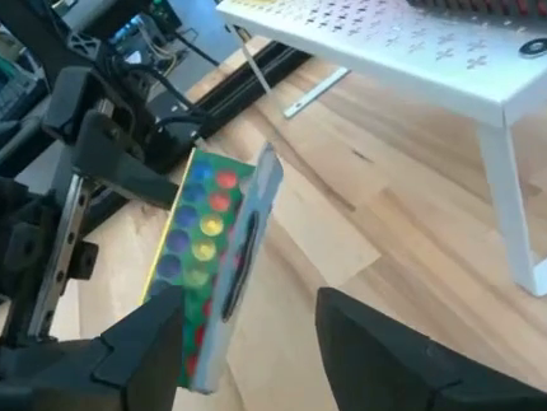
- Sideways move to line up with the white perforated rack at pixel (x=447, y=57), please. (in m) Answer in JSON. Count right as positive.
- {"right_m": 0.08}
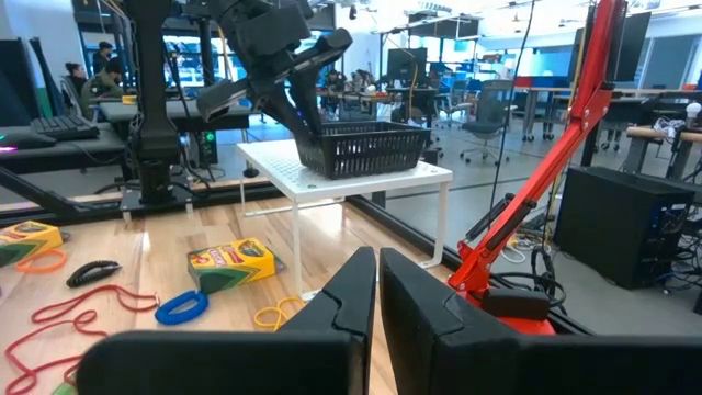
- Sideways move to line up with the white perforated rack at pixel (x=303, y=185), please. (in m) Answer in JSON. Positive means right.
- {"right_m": -0.06}
